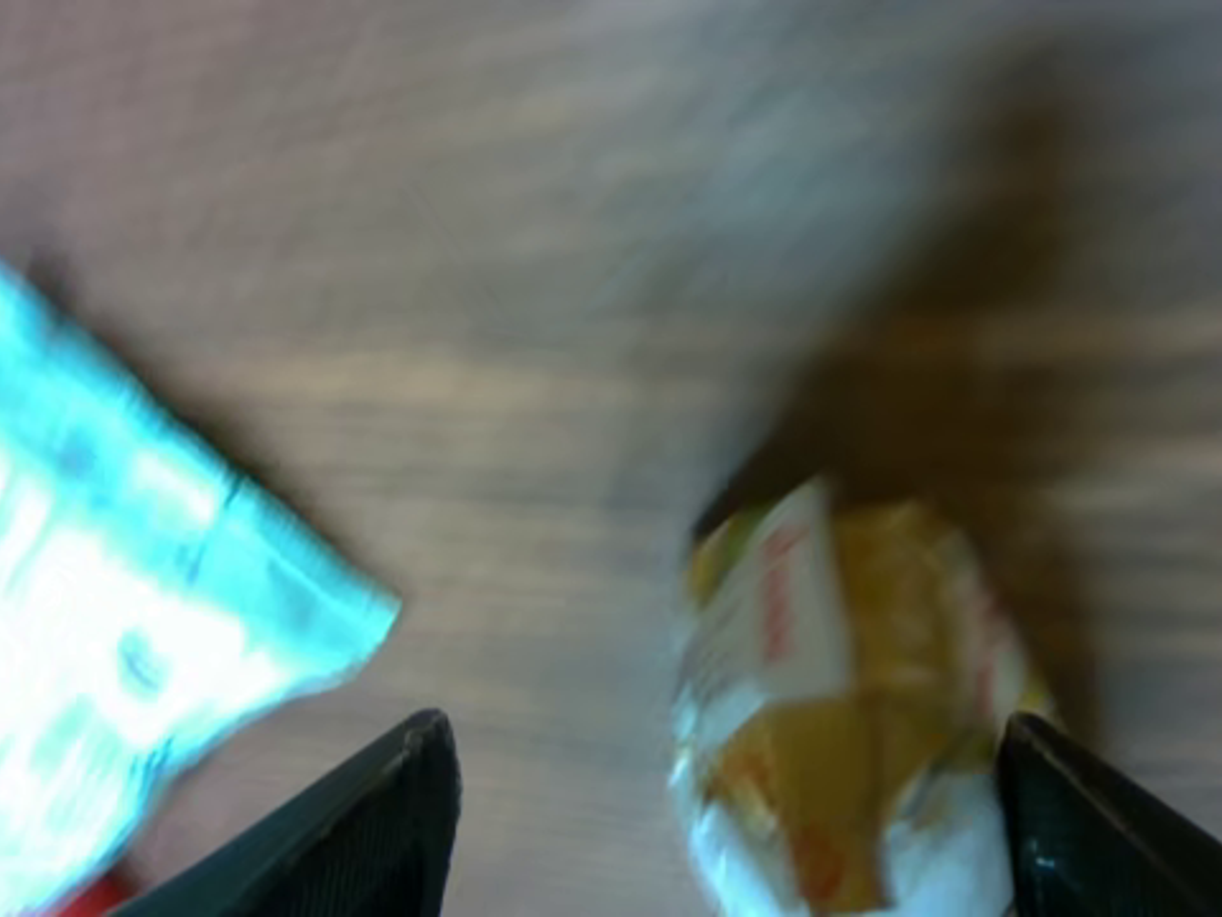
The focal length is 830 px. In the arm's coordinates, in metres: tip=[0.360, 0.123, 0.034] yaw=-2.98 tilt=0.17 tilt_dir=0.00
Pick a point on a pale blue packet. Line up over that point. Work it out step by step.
Pale blue packet: at (136, 602)
Going straight down, the gripper lands at: (718, 757)
Error right in the image ≈ -0.106 m
Error up in the image ≈ -0.008 m (measured parallel to the ground, though from here the point appears above the landing spot)
Image right, in the arm's axes = (cos(yaw), sin(yaw)) = (cos(-2.98), sin(-2.98)) = (-0.987, -0.161)
Image up, in the arm's axes = (-sin(yaw), cos(yaw)) = (0.161, -0.987)
Move = error right · image right + error up · image up = -0.106 · (-0.987, -0.161) + (-0.008) · (0.161, -0.987) = (0.103, 0.025) m
New position = tip + move = (0.360, 0.123) + (0.103, 0.025) = (0.463, 0.148) m
Length of the move = √(0.103² + 0.025²) = 0.106 m
Lined up before moving (within 0.02 m)? 0.106 ≥ 0.02, so no
